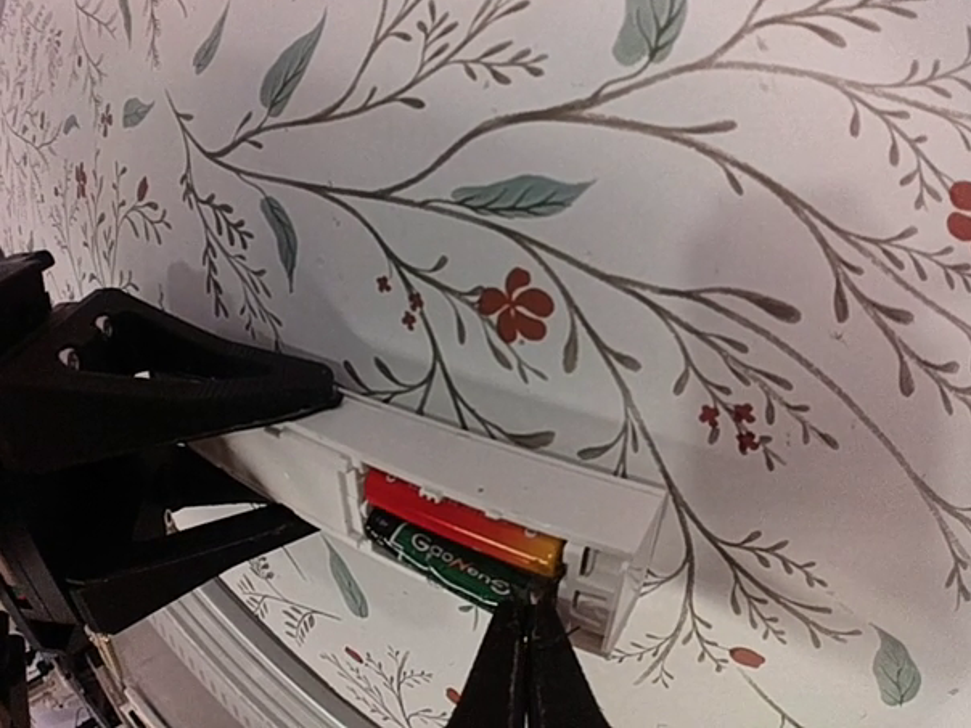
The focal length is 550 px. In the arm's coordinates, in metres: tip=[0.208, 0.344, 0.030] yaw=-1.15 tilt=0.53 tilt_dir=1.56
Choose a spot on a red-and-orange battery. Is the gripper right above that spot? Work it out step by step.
Red-and-orange battery: pixel (534, 552)
Where the gripper would land: (575, 552)
Error right in the picture: about 0.002 m
Error up in the picture: about 0.016 m
Picture right, in the arm's axes = (cos(yaw), sin(yaw)) = (cos(-1.15), sin(-1.15)) = (0.408, -0.913)
Picture up, in the arm's axes = (-sin(yaw), cos(yaw)) = (0.913, 0.408)
Move = error right * picture right + error up * picture up = 0.002 * (0.408, -0.913) + 0.016 * (0.913, 0.408) = (0.015, 0.005) m
Target = tip + move = (0.208, 0.344) + (0.015, 0.005) = (0.223, 0.349) m
Length of the move = sqrt(0.015^2 + 0.005^2) = 0.016 m
Lined up (within 0.02 m)? 0.016 < 0.02, so yes
